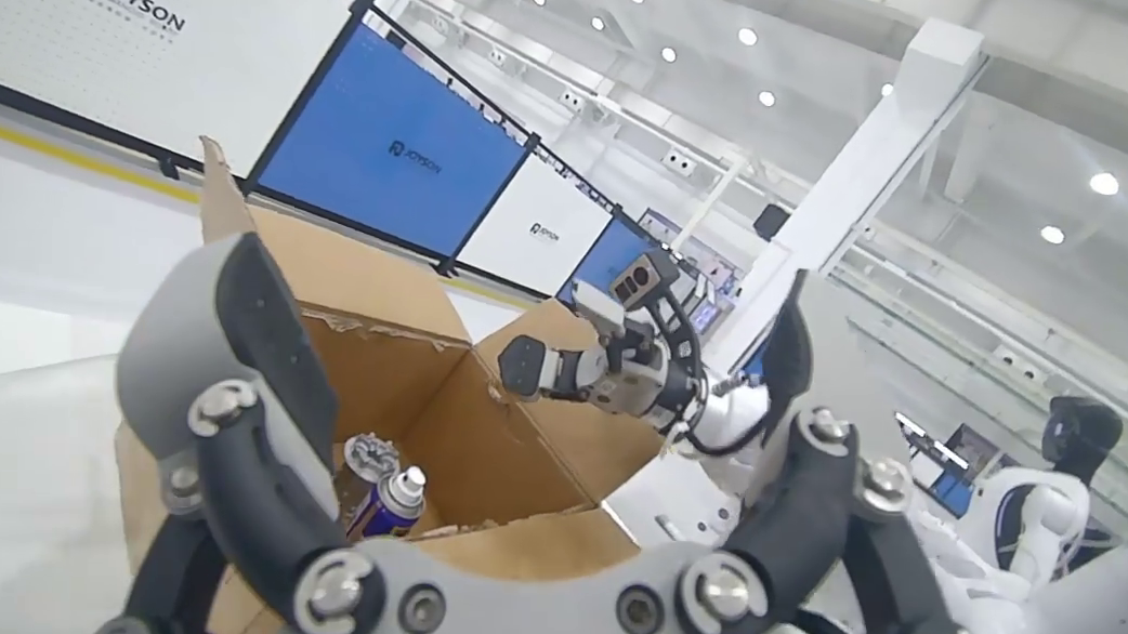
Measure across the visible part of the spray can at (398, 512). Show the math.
Physical span ≈ 4.1 cm
Opposite edges: (370, 495), (415, 523)
Apparent span = sqrt((415 - 370)^2 + (523 - 495)^2) = 53 px
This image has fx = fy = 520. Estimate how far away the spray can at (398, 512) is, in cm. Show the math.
Distance from the camera = focal length * physical span / apparent span = 520 * 4.1 / 53 = 40.2 cm
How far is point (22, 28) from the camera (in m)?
1.653
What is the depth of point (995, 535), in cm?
139.5
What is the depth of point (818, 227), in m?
5.883
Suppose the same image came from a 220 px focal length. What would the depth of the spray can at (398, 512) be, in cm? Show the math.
Distance from the camera = focal length * physical span / apparent span = 220 * 4.1 / 53 = 17.0 cm
